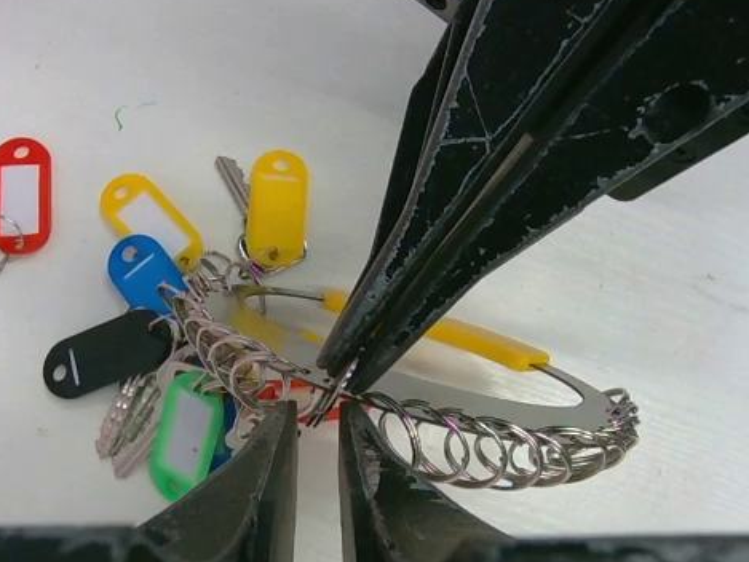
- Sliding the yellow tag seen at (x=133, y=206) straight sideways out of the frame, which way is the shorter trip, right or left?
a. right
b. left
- b.
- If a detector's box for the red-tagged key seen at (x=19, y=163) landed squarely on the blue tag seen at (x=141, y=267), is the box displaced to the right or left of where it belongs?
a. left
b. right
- b.
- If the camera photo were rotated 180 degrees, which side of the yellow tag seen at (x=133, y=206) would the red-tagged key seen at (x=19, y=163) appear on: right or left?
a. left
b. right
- b.
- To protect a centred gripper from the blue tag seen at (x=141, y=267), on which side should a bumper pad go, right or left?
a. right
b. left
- b.
